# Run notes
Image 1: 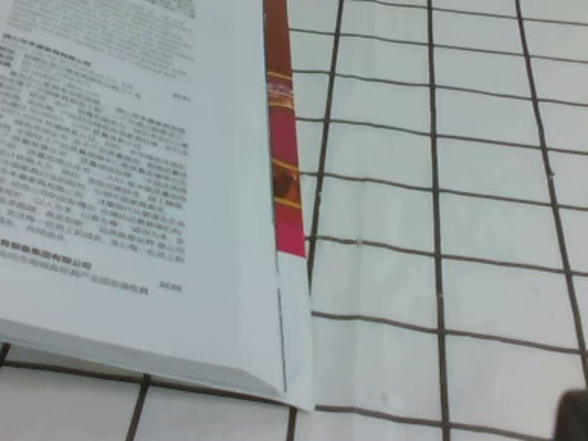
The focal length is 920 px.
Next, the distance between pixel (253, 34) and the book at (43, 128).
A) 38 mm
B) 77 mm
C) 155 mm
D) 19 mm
C)
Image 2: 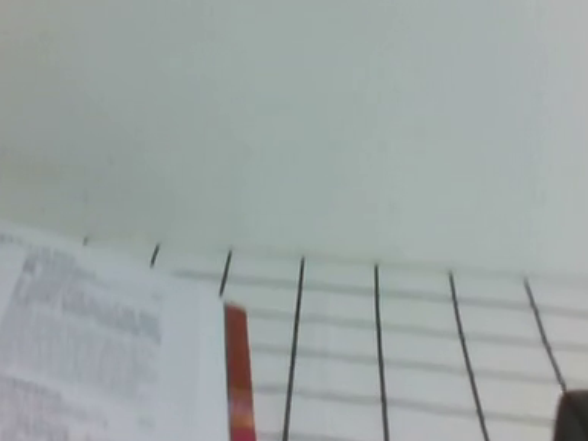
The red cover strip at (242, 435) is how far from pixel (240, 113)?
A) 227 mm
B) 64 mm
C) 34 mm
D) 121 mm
A)
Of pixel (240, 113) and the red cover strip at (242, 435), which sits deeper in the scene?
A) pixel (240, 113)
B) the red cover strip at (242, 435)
A)
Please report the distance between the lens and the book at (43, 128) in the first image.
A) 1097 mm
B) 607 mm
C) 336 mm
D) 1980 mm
C)
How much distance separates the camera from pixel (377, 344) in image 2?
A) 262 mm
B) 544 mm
B)
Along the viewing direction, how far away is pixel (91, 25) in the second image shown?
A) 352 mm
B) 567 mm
B)
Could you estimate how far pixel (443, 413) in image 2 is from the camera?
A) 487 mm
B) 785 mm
A)
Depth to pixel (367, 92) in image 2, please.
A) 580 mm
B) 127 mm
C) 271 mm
A)
